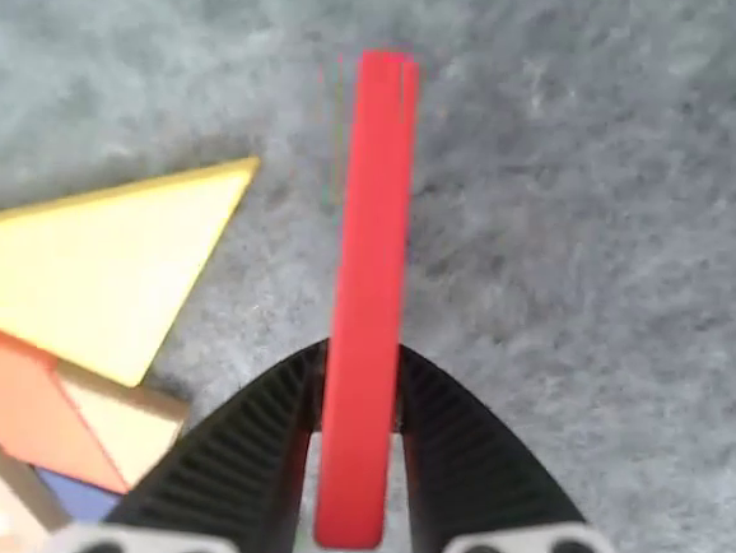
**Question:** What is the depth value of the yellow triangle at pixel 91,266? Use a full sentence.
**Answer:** Along the camera's viewing axis, the yellow triangle at pixel 91,266 is 135 millimetres out.

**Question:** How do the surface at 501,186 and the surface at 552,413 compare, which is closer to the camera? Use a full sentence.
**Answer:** Out of the surface at 501,186 and the surface at 552,413, closest to the camera is the surface at 501,186.

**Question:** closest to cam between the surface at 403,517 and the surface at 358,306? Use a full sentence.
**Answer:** The surface at 403,517 and the surface at 358,306 differ in depth, and the closer of them is the surface at 358,306.

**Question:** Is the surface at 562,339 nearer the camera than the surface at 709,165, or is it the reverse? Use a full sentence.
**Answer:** Between the surface at 562,339 and the surface at 709,165, the one that comes first in depth is the surface at 709,165.

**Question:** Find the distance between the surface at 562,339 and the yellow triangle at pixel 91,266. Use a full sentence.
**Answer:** As the crow flies, the surface at 562,339 to the yellow triangle at pixel 91,266 is 113 millimetres.

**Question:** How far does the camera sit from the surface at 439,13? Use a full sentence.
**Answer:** The scene depth at the surface at 439,13 is 106 millimetres.

